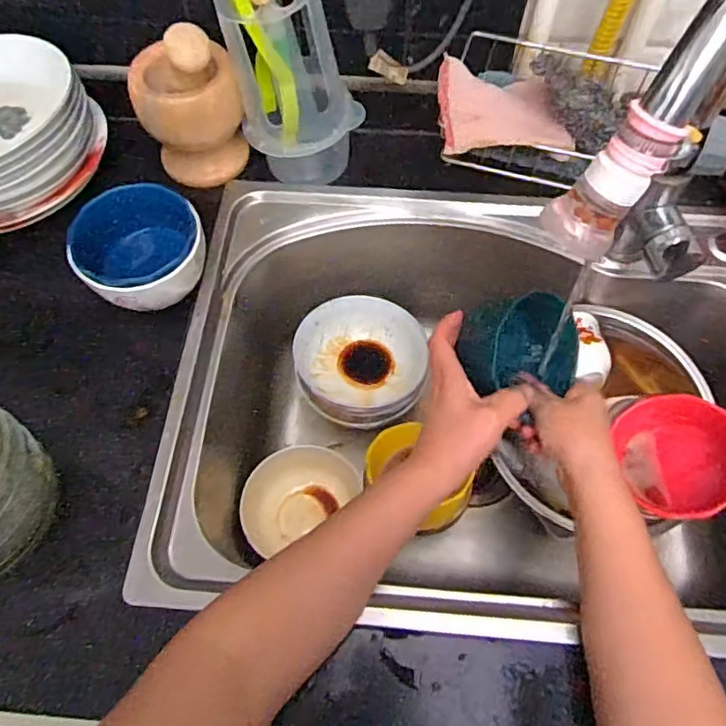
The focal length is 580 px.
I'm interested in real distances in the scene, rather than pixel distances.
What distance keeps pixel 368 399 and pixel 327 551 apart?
288 millimetres

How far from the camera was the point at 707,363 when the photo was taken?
0.60m

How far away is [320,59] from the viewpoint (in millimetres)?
510

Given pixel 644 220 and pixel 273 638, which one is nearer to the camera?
pixel 273 638

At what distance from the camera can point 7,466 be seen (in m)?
0.37

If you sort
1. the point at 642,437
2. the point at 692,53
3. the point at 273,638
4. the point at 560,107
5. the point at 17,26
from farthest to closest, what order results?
the point at 17,26, the point at 642,437, the point at 560,107, the point at 273,638, the point at 692,53

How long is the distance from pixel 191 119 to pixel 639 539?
0.51 m

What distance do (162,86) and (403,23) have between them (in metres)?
0.24

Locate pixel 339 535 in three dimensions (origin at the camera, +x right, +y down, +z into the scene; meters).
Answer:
(-0.016, 0.118, 0.394)

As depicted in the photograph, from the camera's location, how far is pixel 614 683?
36.4 centimetres

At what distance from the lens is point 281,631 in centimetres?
35.5

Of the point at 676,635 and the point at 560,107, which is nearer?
the point at 676,635

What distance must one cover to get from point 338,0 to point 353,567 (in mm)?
488

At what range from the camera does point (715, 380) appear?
1.942 ft

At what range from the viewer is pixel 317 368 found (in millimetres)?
652

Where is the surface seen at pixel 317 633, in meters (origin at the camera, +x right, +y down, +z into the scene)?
(-0.030, 0.178, 0.378)

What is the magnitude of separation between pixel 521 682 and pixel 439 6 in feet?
1.88

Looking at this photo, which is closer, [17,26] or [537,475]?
[537,475]

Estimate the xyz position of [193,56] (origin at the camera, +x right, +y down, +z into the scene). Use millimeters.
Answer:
(-144, -260, 490)

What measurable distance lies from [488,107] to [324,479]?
0.42 metres

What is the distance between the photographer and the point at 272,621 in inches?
13.99

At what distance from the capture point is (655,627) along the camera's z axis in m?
0.36

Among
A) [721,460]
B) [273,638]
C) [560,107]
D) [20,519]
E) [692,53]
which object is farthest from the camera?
[721,460]
